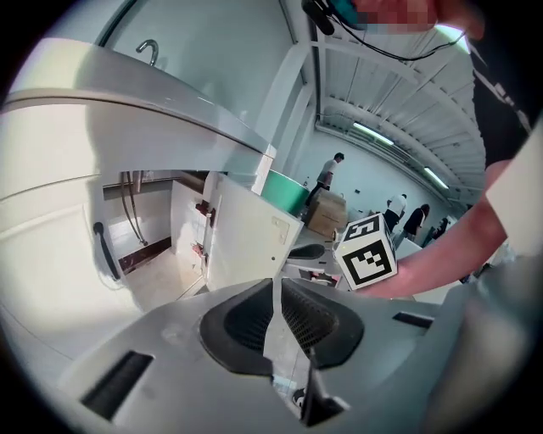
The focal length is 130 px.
How far does the camera sit from point (315, 161)? A rough figure will do.

4.1 m.

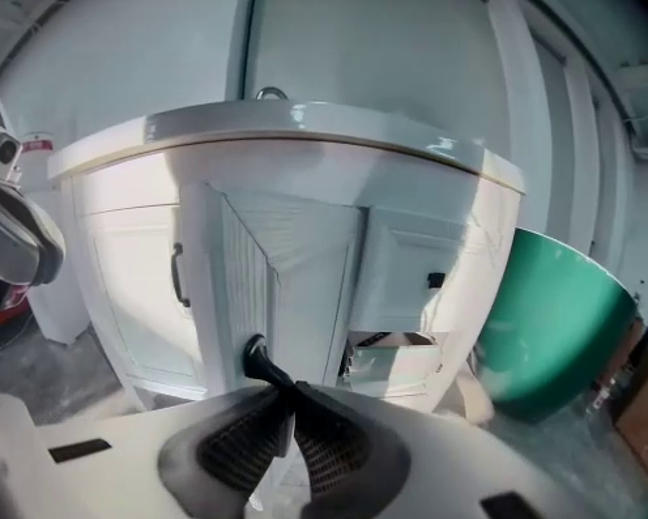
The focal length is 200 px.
How far does the camera sit from point (294, 328)? A rough figure will do.

0.3 m.

